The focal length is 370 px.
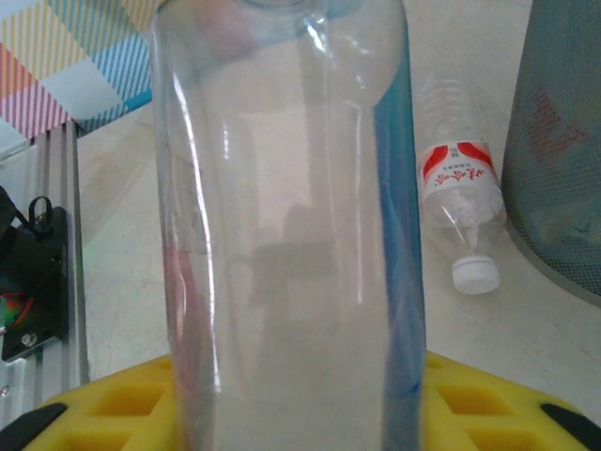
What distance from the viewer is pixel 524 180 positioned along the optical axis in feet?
0.884

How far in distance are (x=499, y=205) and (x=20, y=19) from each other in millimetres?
642

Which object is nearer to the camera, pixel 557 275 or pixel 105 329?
pixel 557 275

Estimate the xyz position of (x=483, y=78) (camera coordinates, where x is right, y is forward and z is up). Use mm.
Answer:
(222, 434, 176)

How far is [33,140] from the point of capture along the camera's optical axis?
623 millimetres

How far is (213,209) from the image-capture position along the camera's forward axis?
0.208 feet

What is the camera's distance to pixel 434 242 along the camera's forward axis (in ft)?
1.102

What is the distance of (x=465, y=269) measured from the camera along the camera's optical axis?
0.885 feet

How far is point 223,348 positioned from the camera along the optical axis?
0.190 ft

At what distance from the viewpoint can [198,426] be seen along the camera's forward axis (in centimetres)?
5.5

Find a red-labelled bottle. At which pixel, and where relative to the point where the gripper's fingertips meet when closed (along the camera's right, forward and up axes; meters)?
[455,169], offset (0.128, 0.205, 0.081)

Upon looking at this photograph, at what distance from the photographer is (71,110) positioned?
62.0 cm

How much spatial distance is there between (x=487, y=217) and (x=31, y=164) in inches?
25.50

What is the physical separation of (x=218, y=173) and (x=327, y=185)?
0.019 m

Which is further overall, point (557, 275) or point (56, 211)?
point (56, 211)

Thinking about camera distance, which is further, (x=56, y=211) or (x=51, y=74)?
(x=51, y=74)

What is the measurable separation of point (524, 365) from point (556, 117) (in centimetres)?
17.3

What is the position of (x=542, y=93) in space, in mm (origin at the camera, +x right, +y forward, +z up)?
(145, 215, 78)
